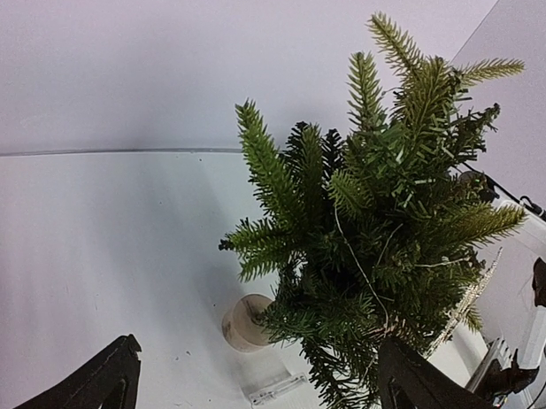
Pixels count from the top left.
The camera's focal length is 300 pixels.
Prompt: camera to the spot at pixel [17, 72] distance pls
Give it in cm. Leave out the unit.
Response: 30.0

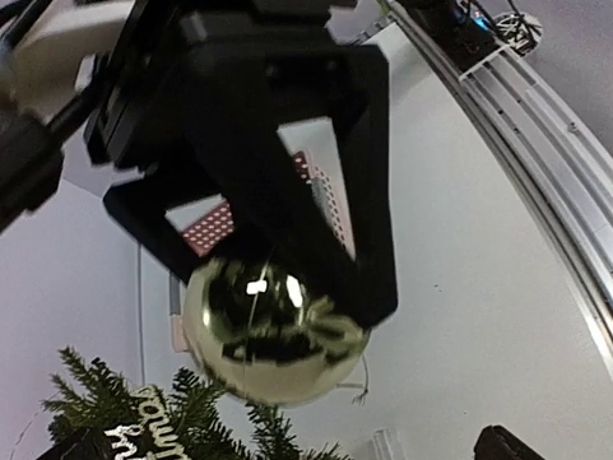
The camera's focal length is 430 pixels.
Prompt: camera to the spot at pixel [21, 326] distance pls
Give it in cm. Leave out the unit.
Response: 62.0

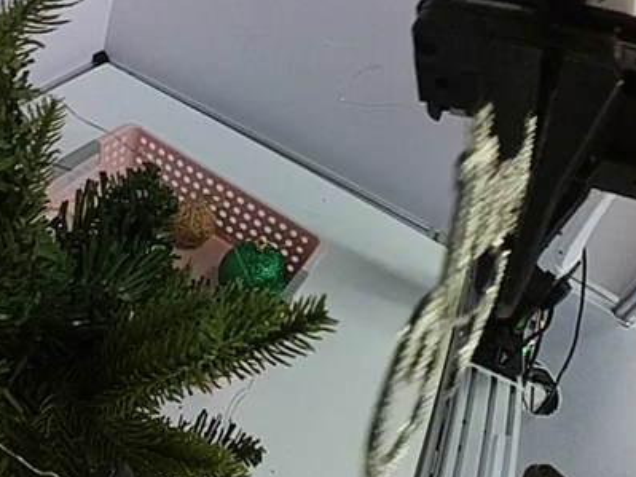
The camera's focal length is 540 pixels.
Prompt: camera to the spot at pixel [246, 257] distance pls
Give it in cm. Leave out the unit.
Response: 57.0

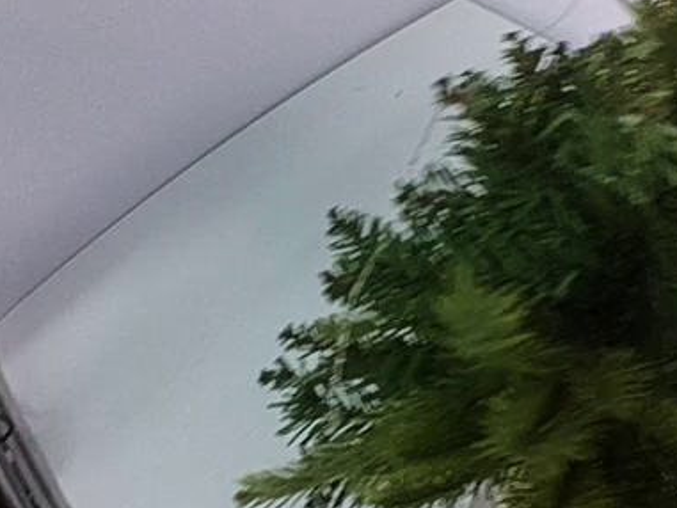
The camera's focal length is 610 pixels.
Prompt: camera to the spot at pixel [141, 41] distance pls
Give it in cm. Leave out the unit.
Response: 52.5

